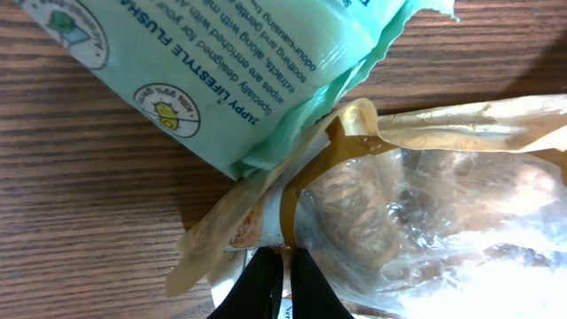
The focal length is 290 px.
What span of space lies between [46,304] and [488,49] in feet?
0.56

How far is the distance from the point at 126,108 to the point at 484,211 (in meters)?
0.12

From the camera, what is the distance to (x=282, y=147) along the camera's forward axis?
7.3cm

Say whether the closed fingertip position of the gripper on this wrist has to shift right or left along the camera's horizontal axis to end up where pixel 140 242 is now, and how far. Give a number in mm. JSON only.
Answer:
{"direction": "left", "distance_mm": 48}

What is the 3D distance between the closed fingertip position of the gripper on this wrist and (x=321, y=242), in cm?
1.5

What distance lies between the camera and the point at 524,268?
0.11 meters

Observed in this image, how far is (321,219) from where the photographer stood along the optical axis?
9.2 centimetres

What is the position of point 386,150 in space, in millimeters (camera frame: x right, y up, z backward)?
(32, 3, -90)

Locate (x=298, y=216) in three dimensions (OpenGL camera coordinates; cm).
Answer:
(0.4, -1.8, -9.3)

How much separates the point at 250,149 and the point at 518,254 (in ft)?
0.37

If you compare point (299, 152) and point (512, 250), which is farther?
point (512, 250)

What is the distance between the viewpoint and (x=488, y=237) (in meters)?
0.10

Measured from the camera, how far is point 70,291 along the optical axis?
0.10 meters

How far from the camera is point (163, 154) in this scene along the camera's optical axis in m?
0.09

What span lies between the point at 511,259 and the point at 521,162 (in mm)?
40

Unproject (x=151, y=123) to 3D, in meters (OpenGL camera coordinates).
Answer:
(-0.038, 0.010, -0.081)

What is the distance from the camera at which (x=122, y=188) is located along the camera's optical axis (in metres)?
0.09

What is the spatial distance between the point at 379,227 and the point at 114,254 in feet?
0.29

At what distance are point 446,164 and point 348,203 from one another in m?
0.04

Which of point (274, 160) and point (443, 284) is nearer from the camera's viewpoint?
point (274, 160)

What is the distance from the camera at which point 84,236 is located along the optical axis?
0.09 metres

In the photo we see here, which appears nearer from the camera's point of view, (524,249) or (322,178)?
(322,178)

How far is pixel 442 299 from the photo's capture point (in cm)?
10.9

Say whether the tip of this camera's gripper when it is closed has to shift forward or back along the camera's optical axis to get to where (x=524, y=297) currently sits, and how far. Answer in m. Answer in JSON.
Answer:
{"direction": "forward", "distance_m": 0.023}

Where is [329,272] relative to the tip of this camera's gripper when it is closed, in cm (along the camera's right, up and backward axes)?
(1.6, -0.5, -0.4)

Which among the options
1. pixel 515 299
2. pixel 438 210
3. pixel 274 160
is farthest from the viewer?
pixel 515 299

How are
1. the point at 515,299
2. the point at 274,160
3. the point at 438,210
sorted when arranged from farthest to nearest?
the point at 515,299 > the point at 438,210 > the point at 274,160
